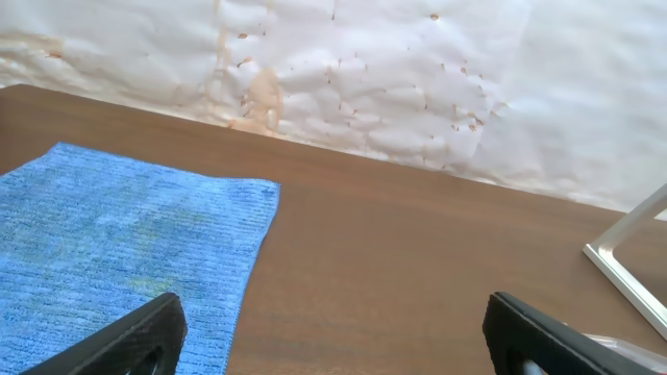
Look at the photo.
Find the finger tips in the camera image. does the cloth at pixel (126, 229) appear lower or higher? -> higher
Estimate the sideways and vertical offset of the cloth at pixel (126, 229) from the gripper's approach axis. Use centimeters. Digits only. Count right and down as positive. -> (-21.4, 11.2)
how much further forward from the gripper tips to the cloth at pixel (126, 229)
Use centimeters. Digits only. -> 19.8
